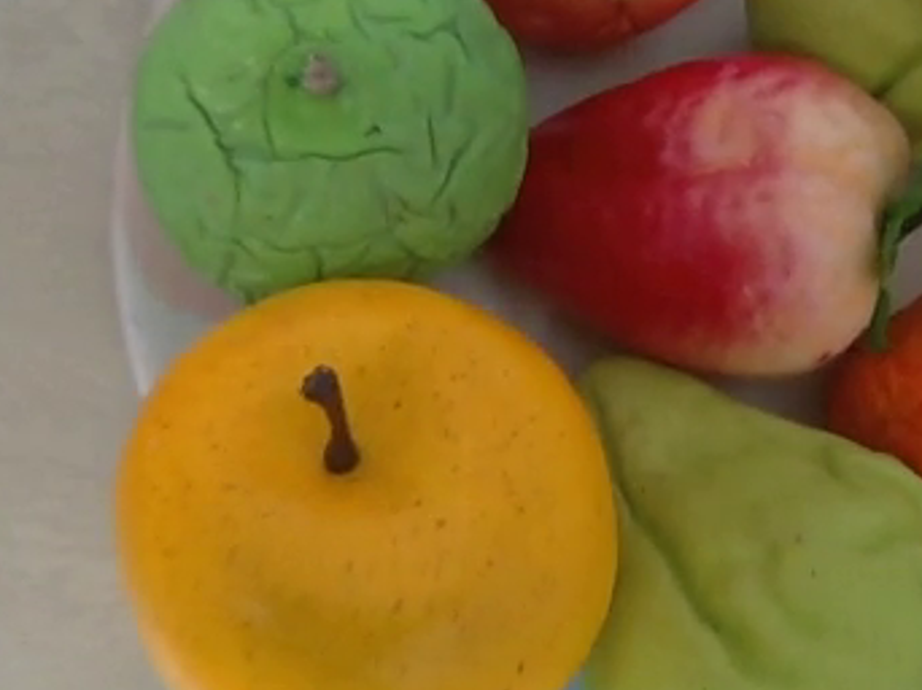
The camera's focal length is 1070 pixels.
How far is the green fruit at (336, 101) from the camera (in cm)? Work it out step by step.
True span ~ 6.3 cm
Opposite edges: (133, 130), (520, 75)
Span in the image = sqrt((520 - 133)**2 + (130 - 75)**2) = 391 px
Depth = focal length * true span / span in the image = 1070 * 6.3 / 391 = 17.2 cm
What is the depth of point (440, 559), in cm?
14.0
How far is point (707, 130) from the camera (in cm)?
18.2
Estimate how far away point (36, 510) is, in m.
0.218
